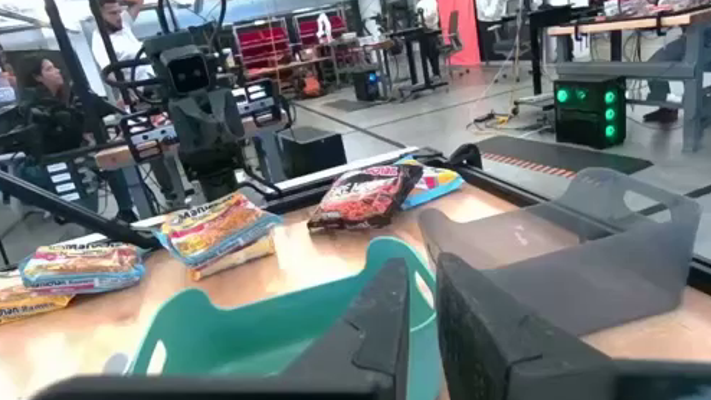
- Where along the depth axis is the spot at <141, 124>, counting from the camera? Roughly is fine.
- 23 inches.
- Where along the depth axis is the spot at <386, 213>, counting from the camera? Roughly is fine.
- 23 inches.
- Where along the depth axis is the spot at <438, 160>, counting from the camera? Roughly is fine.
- 30 inches.
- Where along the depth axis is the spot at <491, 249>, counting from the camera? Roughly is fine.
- 18 inches.
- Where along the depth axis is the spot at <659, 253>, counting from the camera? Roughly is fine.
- 13 inches.
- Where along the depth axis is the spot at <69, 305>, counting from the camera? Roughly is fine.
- 22 inches.
